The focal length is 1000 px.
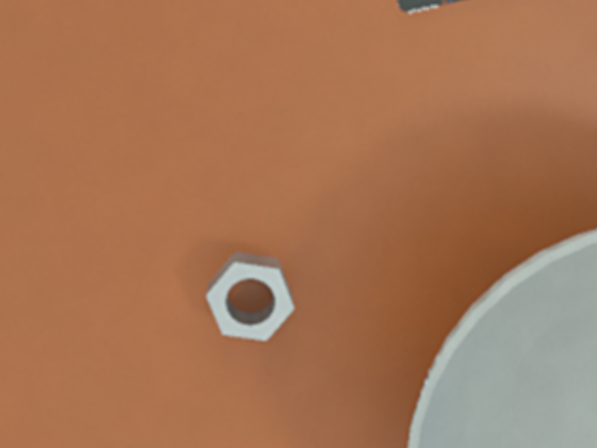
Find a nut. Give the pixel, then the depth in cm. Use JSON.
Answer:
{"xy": [250, 320], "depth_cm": 34.7}

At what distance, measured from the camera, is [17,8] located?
0.327 m

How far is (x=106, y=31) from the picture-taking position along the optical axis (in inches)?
12.97

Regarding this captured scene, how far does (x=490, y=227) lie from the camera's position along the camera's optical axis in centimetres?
35.1

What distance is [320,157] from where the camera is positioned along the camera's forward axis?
342 millimetres

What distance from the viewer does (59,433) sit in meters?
0.363

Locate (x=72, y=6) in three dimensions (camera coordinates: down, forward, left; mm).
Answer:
(-67, 327, 70)

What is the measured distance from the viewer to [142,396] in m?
0.361

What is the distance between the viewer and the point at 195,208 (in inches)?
13.58

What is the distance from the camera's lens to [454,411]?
0.349m
